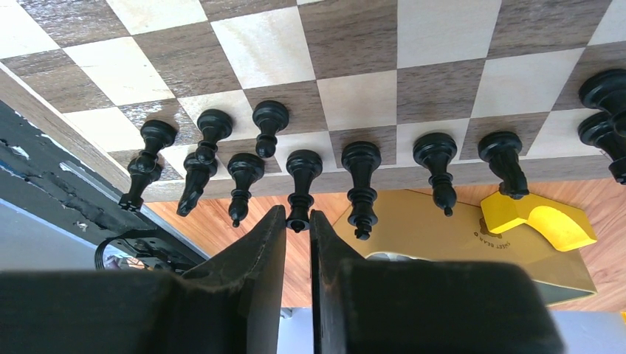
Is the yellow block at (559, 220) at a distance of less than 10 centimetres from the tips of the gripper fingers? No
